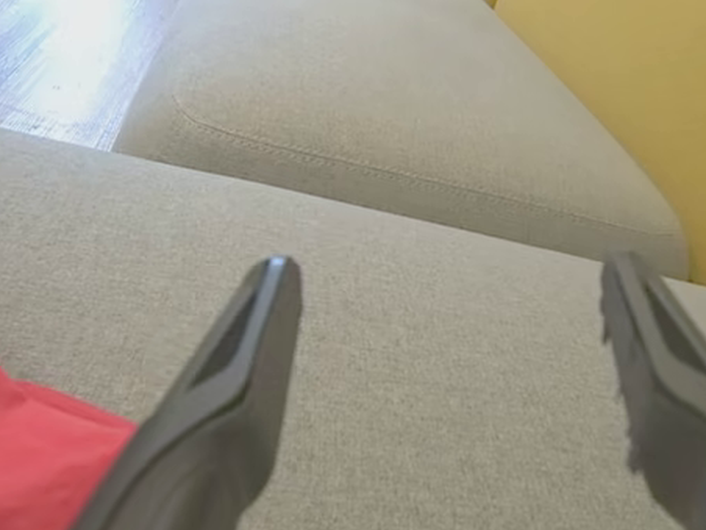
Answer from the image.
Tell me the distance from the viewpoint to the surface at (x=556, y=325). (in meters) 0.419 meters
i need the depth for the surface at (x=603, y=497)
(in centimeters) 31.0 centimeters
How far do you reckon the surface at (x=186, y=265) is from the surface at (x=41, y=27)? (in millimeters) 1457 millimeters
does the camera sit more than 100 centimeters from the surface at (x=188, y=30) nope
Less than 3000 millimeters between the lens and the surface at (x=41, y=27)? yep
